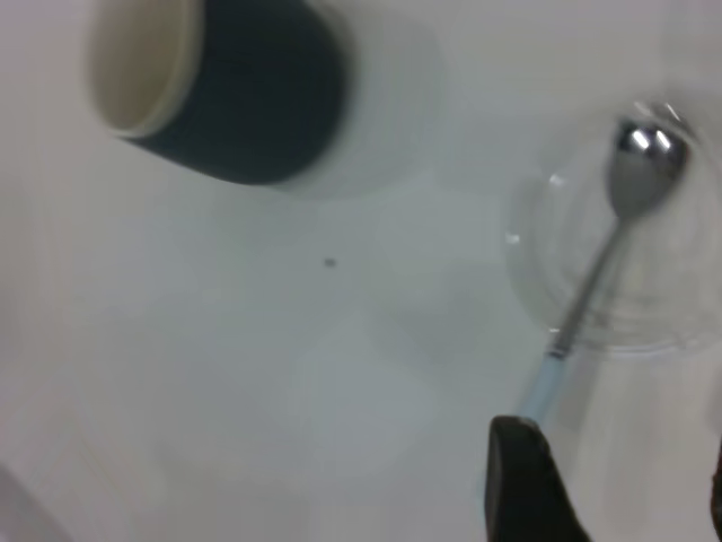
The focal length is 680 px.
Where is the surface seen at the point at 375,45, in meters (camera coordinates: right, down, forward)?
(0.009, -0.106, 0.314)

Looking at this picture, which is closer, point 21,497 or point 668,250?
point 668,250

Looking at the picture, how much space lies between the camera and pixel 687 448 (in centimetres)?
23.6

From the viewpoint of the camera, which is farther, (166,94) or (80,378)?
(80,378)

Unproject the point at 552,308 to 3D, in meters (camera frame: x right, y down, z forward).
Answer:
(0.075, 0.012, 0.263)

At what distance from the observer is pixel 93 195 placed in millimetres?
460

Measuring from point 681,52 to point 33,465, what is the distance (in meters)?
0.477

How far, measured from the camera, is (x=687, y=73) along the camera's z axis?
0.232 meters

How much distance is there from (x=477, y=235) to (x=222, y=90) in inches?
4.55

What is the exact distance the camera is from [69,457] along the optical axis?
0.466 meters

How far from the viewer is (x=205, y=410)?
0.384 metres

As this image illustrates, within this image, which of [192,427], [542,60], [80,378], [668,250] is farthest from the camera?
[80,378]

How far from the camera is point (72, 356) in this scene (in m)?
0.467

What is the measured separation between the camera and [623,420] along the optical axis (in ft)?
0.813

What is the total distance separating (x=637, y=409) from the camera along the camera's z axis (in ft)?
0.803

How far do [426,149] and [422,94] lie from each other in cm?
2.4

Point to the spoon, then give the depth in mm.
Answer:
[646, 172], 241 mm

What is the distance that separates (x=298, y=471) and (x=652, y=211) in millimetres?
204
